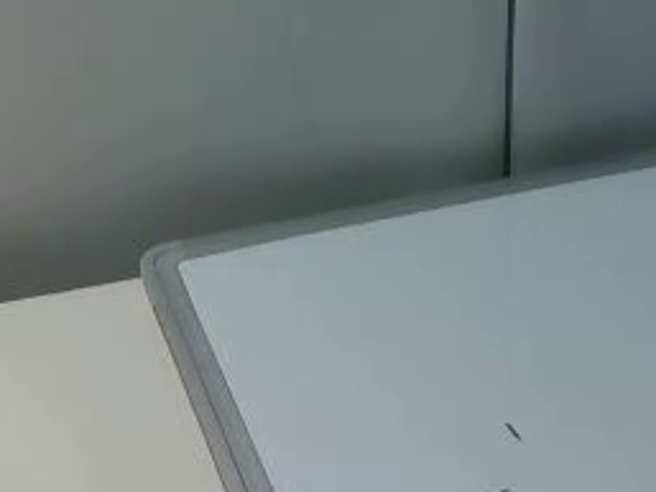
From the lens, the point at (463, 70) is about 82.7 centimeters away.
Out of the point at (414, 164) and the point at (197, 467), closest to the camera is the point at (197, 467).
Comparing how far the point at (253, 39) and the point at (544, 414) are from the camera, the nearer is the point at (544, 414).
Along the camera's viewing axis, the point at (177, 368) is 71.9 centimeters out.
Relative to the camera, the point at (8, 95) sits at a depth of 76.9 centimeters.
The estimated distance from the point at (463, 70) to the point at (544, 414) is 22.8 centimeters.
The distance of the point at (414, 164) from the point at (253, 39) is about 12.1 centimeters.
